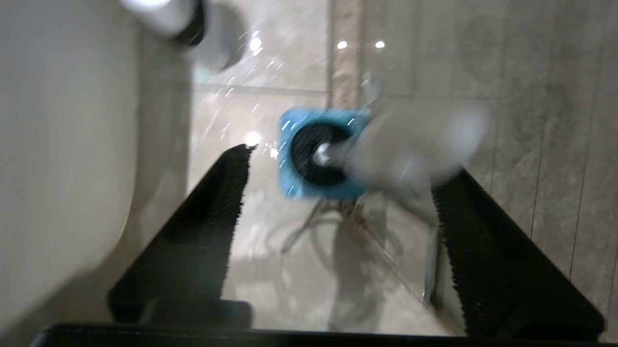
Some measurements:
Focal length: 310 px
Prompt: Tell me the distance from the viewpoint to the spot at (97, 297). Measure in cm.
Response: approx. 53.2 cm

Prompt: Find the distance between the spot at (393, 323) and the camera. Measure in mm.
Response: approx. 541 mm

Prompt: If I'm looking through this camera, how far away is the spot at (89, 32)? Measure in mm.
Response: approx. 401 mm

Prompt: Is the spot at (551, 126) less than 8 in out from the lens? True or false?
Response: false

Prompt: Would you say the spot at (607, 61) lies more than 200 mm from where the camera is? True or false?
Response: true

